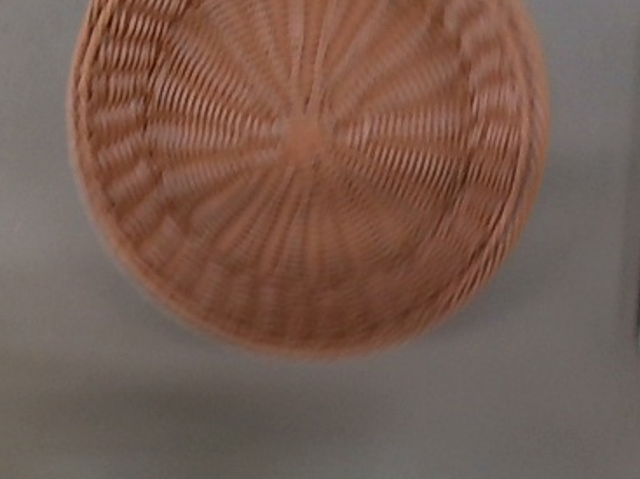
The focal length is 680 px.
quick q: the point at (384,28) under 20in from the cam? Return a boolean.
True
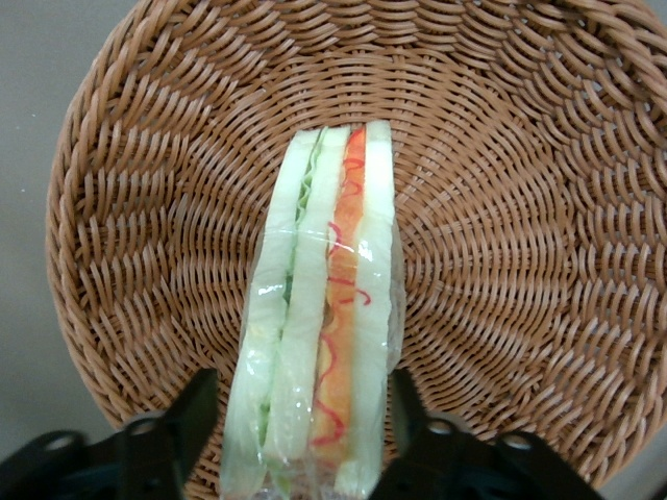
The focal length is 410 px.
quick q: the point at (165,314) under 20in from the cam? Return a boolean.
True
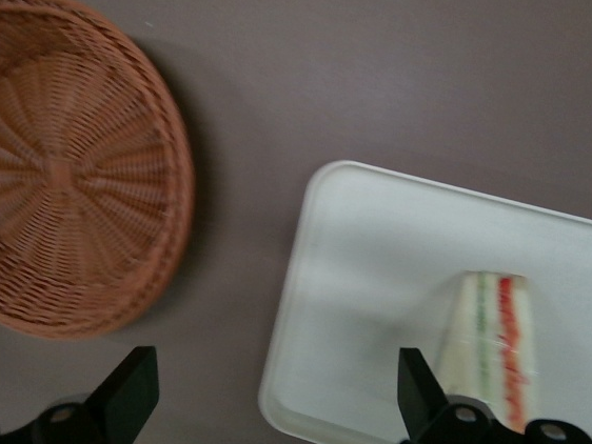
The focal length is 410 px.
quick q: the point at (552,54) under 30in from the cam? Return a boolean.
True
